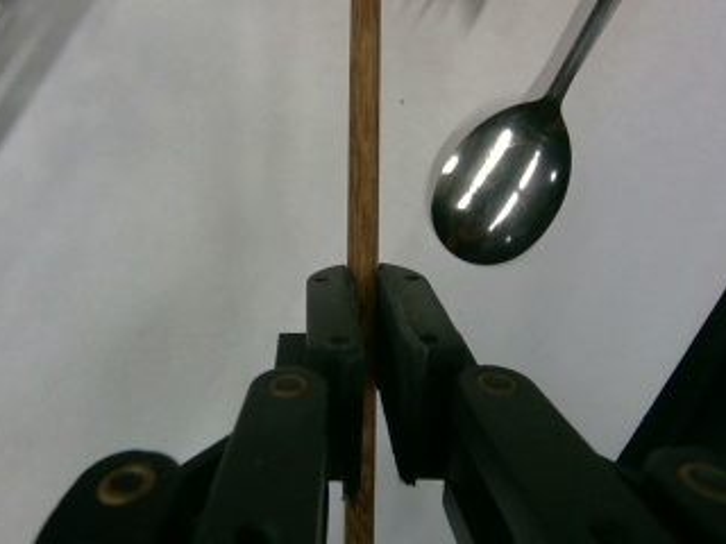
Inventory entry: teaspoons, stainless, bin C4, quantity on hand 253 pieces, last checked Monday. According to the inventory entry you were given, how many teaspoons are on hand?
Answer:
There are 253 pieces on hand.
Tell me the distance from the viewpoint to point x=130, y=236.
Answer:
Depth: 145 mm.
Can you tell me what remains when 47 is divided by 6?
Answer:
A remainder of 5
For this photo, is point x=153, y=137 or the chopstick near x=364, y=146 closer to the camera?
Answer:
Going with the chopstick near x=364, y=146.
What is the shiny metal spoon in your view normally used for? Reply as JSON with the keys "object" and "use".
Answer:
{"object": "spoon", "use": "eating or stirring food"}
Find the distance between point x=425, y=28 and the camera.
Answer:
About 155 mm from the camera.
Guess how far the steel spoon near x=500, y=189 is from the lens.
Answer:
That's 156 mm.
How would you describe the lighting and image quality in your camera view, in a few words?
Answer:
Dim lighting, slightly soft and grainy
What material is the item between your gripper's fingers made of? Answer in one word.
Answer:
Wood
